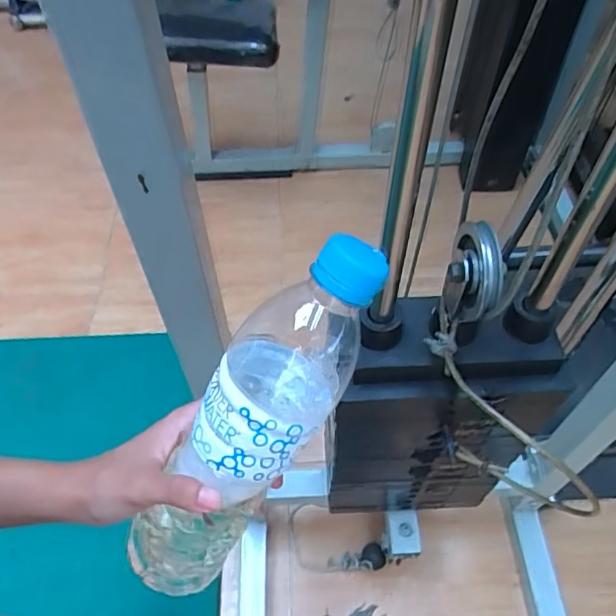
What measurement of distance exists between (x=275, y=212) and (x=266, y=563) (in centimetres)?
93.5

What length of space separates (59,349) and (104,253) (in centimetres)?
26.7

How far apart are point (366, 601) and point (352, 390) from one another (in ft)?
2.163

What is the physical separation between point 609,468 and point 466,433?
652mm

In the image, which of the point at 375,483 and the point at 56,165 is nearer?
the point at 375,483

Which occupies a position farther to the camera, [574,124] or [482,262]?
[574,124]

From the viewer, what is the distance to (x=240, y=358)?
0.312 m

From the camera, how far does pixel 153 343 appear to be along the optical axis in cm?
138.1

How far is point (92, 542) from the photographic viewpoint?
3.478 ft

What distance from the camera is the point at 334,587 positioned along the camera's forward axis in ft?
3.456

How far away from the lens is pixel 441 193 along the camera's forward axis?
5.162 ft

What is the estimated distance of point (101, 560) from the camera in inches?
41.88

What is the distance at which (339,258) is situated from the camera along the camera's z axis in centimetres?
24.2

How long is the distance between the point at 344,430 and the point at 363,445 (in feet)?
0.145

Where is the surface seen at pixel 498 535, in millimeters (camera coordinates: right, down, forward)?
(375, 449, 1089)

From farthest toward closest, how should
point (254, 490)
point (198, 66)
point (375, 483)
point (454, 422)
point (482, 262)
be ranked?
1. point (198, 66)
2. point (375, 483)
3. point (454, 422)
4. point (482, 262)
5. point (254, 490)

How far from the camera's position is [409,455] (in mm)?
717

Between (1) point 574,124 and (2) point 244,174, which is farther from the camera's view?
(2) point 244,174

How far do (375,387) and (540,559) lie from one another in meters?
0.681

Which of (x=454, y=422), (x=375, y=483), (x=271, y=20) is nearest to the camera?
(x=454, y=422)

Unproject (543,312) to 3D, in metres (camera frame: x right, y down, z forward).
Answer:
(0.233, 0.004, 0.546)

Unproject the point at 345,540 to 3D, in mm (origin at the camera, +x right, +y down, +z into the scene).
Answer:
(74, 456, 1081)

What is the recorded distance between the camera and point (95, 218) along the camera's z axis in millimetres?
1404
